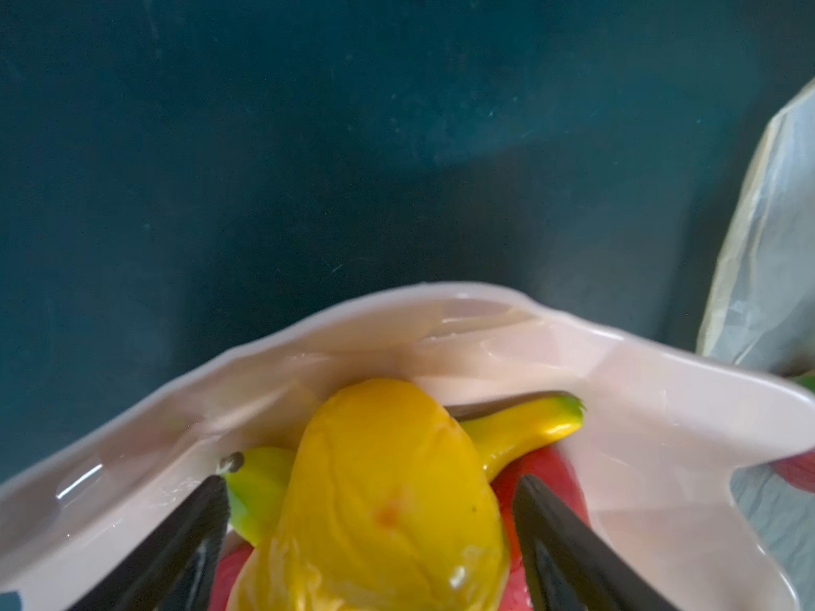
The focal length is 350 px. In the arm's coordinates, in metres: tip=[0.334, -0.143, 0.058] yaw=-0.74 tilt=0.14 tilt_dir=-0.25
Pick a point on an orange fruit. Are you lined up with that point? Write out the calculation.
Orange fruit: at (390, 502)
Where the gripper would land: (367, 507)
Offset right in the image ≈ 0.004 m
Offset up in the image ≈ 0.017 m
Image right, in the arm's axes = (cos(yaw), sin(yaw)) = (cos(-0.74), sin(-0.74)) = (0.738, -0.674)
Image up, in the arm's axes = (-sin(yaw), cos(yaw)) = (0.674, 0.738)
Move = offset right × image right + offset up × image up = 0.004 × (0.738, -0.674) + 0.017 × (0.674, 0.738) = (0.014, 0.010) m
Target = tip + move = (0.334, -0.143) + (0.014, 0.010) = (0.348, -0.133) m
Length of the move = √(0.014² + 0.010²) = 0.017 m
Lined up (within 0.02 m)? 0.017 < 0.02, so yes
